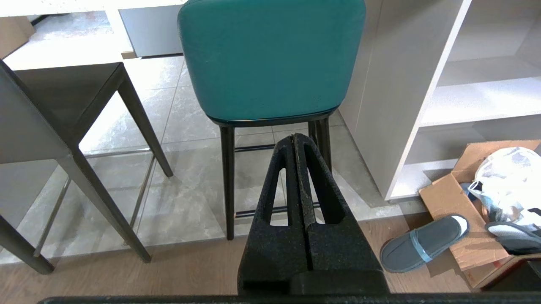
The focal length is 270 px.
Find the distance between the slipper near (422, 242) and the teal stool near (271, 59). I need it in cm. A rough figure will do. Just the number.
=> 74
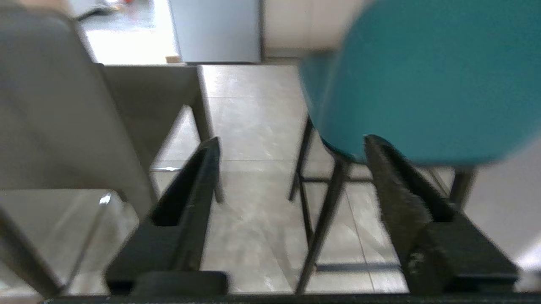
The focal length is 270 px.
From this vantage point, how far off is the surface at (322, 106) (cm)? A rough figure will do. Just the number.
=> 47
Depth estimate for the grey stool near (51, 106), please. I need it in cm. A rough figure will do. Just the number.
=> 33
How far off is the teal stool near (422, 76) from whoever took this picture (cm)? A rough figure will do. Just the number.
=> 33
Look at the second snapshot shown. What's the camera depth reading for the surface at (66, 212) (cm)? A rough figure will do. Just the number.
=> 104
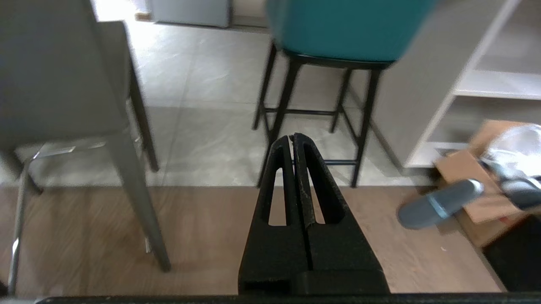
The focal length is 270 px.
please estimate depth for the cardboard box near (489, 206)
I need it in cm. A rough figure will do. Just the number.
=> 89
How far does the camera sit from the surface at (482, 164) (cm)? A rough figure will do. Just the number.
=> 100
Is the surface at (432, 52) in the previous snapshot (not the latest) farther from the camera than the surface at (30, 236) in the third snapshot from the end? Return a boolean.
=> false
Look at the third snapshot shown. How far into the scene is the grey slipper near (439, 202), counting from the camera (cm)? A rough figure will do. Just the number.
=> 96
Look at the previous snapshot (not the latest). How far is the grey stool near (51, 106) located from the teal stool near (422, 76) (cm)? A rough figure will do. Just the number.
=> 45
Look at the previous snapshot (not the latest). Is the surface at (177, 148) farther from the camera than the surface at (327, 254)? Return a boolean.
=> true
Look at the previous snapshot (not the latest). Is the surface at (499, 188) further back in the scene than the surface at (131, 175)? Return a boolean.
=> true
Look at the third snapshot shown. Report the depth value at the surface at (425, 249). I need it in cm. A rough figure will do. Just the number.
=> 96
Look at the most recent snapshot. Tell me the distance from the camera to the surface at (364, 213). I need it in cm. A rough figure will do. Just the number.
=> 104
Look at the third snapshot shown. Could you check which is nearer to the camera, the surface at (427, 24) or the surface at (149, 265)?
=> surface at (149, 265)
